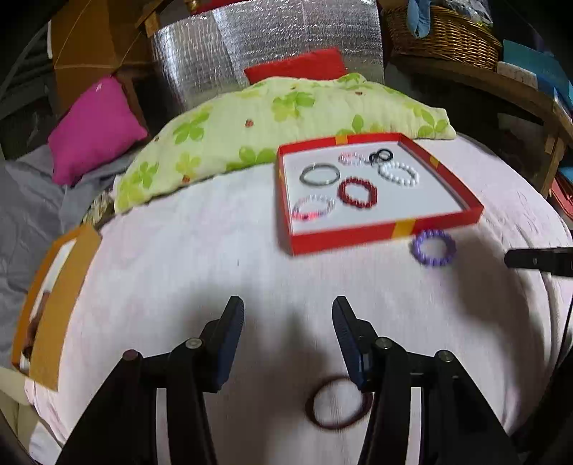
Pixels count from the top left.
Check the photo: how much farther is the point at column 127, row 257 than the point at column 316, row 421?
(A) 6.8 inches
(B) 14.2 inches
(A)
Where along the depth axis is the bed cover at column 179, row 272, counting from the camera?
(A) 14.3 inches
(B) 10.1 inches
(B)
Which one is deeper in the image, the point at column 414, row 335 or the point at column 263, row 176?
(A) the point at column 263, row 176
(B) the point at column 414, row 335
(A)
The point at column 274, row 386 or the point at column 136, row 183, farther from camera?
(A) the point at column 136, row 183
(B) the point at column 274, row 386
(A)
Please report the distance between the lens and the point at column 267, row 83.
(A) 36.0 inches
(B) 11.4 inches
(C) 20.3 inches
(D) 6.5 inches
(C)
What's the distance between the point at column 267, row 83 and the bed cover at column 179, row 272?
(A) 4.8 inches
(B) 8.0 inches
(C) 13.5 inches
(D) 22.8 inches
(D)
